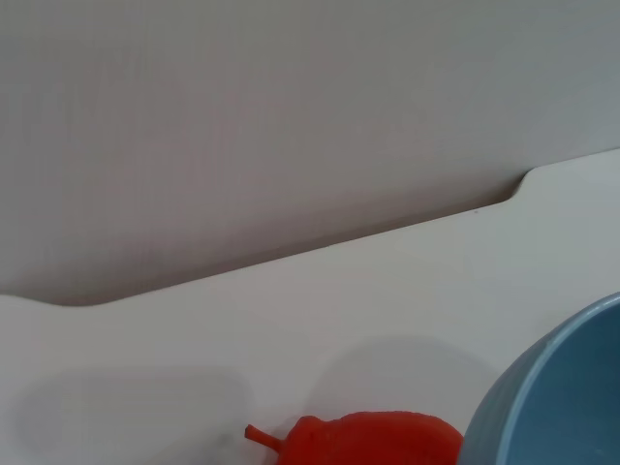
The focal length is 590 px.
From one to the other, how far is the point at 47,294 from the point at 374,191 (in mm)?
207

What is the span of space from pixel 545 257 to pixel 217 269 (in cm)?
22.6

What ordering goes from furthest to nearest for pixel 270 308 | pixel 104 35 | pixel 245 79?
1. pixel 270 308
2. pixel 245 79
3. pixel 104 35

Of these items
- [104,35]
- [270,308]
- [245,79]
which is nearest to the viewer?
[104,35]

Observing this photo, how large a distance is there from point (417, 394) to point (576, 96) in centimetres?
24.5

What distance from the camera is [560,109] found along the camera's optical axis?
421 mm

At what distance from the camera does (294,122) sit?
1.011 feet

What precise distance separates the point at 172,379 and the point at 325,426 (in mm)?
81

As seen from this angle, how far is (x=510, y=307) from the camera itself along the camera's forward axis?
1.231 ft

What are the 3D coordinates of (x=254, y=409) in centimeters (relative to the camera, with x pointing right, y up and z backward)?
(-2.4, -8.7, -29.5)

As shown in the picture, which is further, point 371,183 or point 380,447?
point 371,183

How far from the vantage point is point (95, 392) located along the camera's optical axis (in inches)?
11.12

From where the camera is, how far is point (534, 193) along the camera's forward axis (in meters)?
0.454

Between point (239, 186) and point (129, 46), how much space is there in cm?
11.0

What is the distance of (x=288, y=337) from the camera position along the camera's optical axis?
0.325 metres

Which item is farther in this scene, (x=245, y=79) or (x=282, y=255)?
(x=282, y=255)

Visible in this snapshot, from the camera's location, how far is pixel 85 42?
224 mm

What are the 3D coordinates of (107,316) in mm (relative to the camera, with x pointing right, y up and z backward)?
(-102, -42, -309)

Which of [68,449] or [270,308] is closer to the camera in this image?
[68,449]

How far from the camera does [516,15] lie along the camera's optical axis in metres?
0.323

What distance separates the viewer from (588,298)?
15.60 inches

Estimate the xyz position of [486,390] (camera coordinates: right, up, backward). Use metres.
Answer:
(0.102, -0.087, -0.332)

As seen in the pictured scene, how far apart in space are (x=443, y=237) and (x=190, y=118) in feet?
0.665
